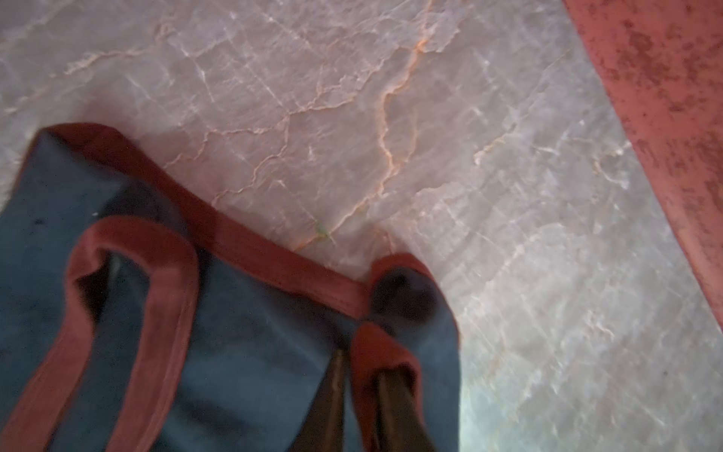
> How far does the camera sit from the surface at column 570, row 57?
156 millimeters
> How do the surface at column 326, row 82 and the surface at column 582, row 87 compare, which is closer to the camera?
the surface at column 326, row 82
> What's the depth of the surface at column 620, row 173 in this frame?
159 millimeters
